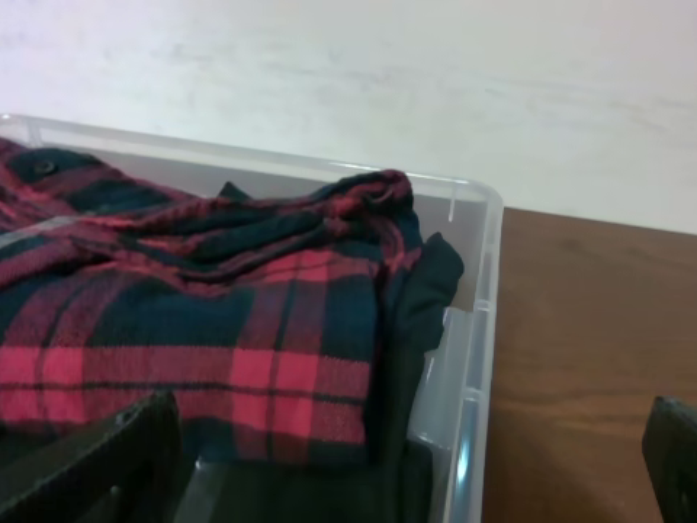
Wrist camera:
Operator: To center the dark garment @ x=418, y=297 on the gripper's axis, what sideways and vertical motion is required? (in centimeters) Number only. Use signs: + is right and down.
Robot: [0.3, 4.2]
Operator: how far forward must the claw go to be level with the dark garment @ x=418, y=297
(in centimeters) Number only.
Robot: 13.2
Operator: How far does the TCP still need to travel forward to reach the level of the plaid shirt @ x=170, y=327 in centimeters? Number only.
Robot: 6.8
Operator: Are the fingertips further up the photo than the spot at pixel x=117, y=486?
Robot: yes
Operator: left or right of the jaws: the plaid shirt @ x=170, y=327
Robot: left
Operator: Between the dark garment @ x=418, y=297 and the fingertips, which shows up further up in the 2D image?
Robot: the dark garment @ x=418, y=297
